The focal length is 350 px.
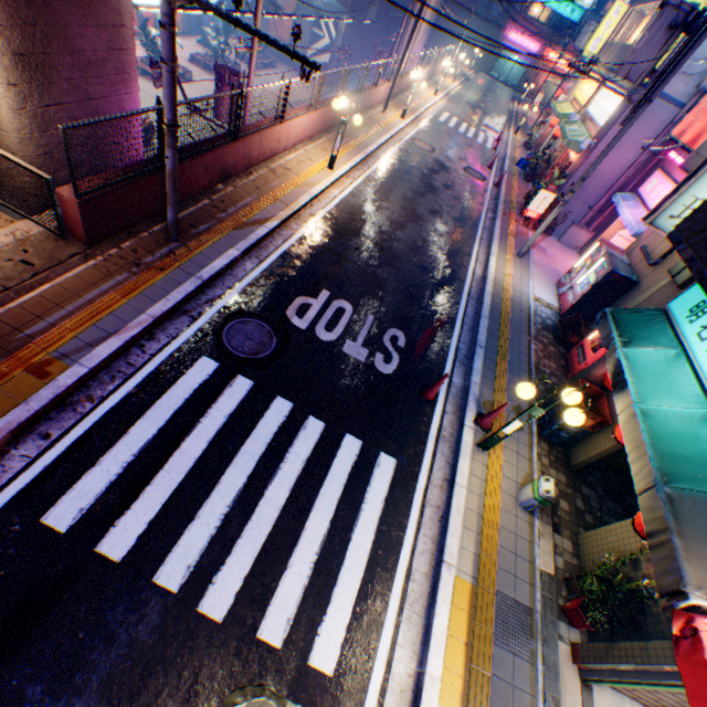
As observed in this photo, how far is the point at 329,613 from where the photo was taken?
4762 mm

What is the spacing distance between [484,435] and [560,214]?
13.6 metres

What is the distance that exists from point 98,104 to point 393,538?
10155mm

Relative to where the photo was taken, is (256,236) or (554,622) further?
(256,236)

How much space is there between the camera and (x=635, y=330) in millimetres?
6414

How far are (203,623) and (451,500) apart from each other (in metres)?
4.10

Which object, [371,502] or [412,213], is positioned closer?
[371,502]

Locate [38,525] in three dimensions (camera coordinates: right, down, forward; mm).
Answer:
(-3830, 2086, 4293)

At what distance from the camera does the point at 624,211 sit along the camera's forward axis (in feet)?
43.1

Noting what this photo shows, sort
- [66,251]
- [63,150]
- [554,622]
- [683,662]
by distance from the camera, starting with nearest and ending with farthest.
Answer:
1. [683,662]
2. [554,622]
3. [66,251]
4. [63,150]

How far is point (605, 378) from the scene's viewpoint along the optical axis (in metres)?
7.04

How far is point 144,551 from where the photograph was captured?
448 cm

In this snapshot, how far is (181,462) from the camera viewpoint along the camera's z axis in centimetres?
529

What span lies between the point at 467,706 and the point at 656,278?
1106 centimetres

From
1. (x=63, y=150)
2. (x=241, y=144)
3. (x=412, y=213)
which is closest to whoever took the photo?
(x=63, y=150)

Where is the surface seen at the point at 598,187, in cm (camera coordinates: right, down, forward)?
(1041, -707, 1504)

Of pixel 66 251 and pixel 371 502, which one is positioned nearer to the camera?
pixel 371 502

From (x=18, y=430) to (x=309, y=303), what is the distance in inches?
217

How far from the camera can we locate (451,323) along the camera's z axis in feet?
32.5

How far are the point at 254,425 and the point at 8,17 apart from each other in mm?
7305

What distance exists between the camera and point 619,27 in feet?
70.2

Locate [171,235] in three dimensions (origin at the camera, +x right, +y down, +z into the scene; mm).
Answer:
(-3920, -2538, 7625)

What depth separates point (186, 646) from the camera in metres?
4.09
